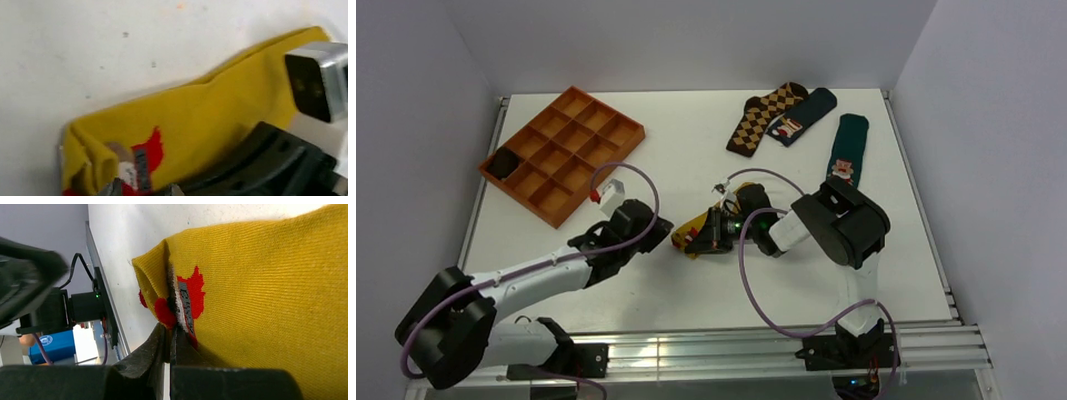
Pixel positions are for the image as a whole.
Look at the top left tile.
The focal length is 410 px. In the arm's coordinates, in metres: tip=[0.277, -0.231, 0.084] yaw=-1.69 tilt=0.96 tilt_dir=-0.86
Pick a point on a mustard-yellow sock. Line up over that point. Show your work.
Mustard-yellow sock: at (228, 110)
Spot straight below the gripper: (44, 154)
Error right in the picture ≈ 0.129 m
Error up in the picture ≈ 0.011 m
Picture right, in the arm's axes = (cos(yaw), sin(yaw)) = (cos(-1.69), sin(-1.69)) = (-0.119, -0.993)
Picture up, in the arm's axes = (-sin(yaw), cos(yaw)) = (0.993, -0.119)
Move = error right * picture right + error up * picture up = 0.129 * (-0.119, -0.993) + 0.011 * (0.993, -0.119) = (-0.004, -0.129) m
Goal = tip + move = (0.277, -0.231) + (-0.004, -0.129) = (0.273, -0.360) m
Distance to move = sqrt((-0.004)^2 + (-0.129)^2) = 0.129 m
Lined up before moving (within 0.02 m)? 0.129 >= 0.02, so no
